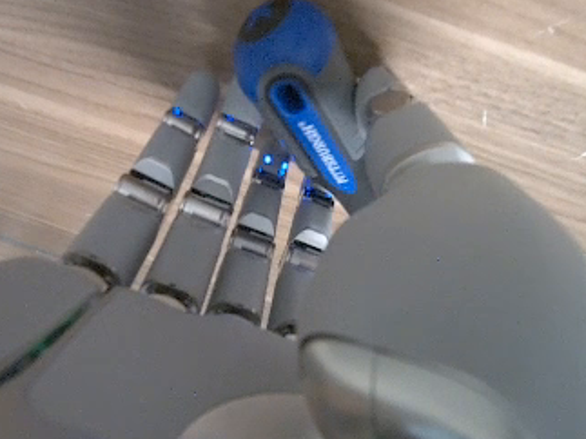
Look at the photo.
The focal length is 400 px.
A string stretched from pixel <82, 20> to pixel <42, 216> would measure 243 millimetres.
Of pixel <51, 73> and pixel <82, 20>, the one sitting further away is pixel <51, 73>.
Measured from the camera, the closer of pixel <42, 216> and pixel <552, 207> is pixel <552, 207>.
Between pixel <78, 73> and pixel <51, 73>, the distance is 17 millimetres.
